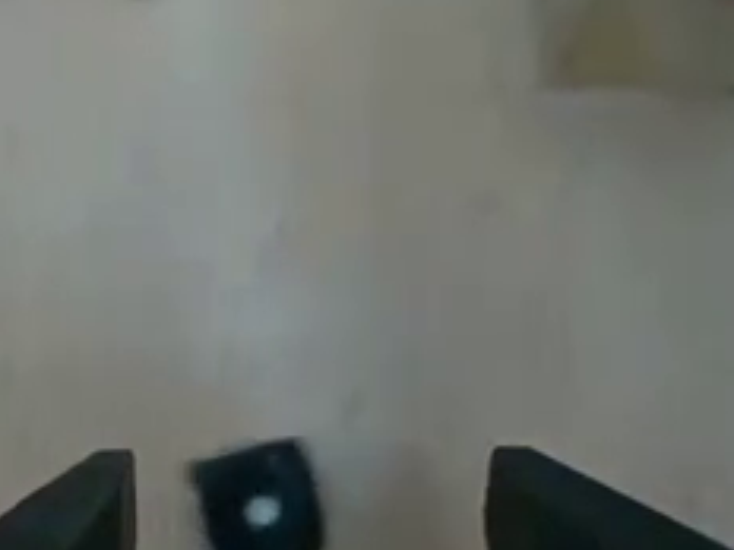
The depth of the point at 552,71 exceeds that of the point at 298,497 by 24 millimetres.
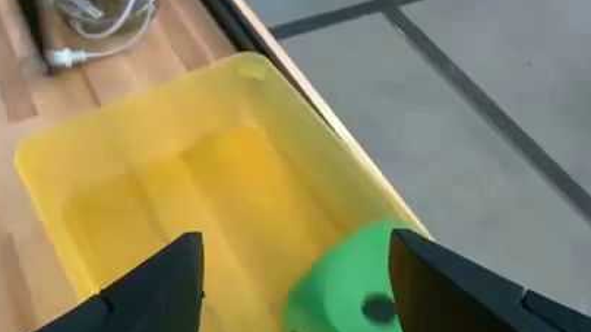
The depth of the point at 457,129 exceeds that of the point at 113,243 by 1318 millimetres.
